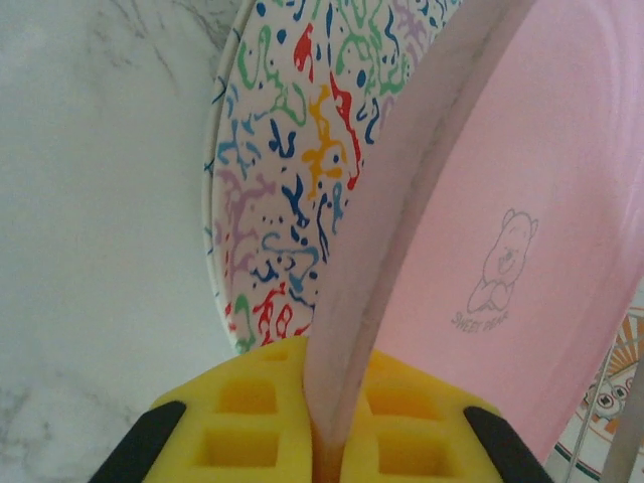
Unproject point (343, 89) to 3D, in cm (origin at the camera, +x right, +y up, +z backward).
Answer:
(0.8, 5.3, -13.8)

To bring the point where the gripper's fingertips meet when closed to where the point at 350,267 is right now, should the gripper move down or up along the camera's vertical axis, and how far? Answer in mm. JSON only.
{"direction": "up", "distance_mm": 26}

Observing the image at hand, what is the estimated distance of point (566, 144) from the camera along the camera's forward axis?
4.98 inches

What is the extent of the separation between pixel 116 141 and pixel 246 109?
0.120 ft

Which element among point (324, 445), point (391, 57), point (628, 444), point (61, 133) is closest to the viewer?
point (324, 445)

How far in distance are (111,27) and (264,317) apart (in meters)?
0.094

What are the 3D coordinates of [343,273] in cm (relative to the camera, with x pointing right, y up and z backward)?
(0.4, -0.5, -6.1)

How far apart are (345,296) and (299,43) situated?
0.305ft

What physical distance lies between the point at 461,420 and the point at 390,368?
0.062 ft

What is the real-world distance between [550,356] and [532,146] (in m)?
0.106

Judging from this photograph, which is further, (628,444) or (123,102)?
(628,444)

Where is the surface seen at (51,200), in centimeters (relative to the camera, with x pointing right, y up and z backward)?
(-6.9, 1.0, -10.0)

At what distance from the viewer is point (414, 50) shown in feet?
0.528

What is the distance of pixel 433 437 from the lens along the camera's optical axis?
0.187 feet

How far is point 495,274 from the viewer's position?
13.0cm

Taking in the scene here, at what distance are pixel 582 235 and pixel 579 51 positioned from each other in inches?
3.11

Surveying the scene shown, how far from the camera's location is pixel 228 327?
12.2 cm

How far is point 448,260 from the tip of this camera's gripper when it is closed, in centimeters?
4.5

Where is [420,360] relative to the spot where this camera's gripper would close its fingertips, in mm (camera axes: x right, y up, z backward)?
(29, -6, -22)

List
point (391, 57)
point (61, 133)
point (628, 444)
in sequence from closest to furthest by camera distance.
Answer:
point (61, 133) → point (391, 57) → point (628, 444)

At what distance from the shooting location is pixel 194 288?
0.437 feet

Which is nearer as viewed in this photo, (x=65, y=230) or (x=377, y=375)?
(x=377, y=375)

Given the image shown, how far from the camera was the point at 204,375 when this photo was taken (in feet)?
0.241

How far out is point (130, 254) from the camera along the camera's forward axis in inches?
4.57

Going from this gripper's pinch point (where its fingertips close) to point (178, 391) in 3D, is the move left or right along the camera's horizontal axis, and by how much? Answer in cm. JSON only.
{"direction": "left", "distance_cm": 2.6}

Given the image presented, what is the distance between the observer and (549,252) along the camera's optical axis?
0.489ft

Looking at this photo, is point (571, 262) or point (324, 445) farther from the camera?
point (571, 262)
